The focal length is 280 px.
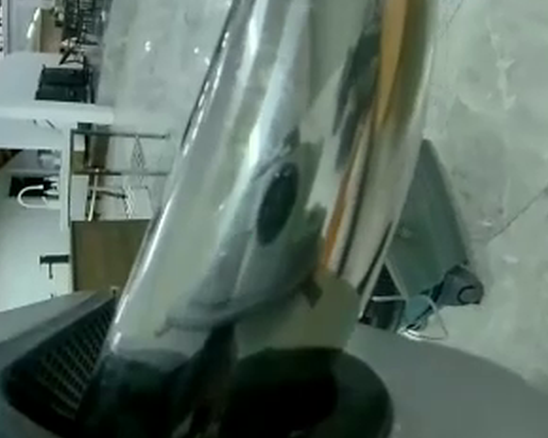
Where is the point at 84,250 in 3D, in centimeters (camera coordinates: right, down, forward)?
(-91.6, 19.4, 122.5)

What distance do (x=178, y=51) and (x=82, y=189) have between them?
1239mm

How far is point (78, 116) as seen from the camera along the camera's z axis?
3400 millimetres

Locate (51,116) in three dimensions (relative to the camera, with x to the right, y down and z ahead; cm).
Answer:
(-322.6, -148.0, 317.6)

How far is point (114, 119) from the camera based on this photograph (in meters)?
3.68

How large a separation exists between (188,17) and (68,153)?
128.2 centimetres

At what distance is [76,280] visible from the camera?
1.13 metres

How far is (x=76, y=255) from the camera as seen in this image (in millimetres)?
1188

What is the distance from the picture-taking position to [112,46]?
301.1 cm

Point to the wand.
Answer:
[310, 55]

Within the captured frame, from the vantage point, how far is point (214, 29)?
4.595 ft

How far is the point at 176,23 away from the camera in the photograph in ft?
5.85

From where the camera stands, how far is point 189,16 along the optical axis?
1605 mm
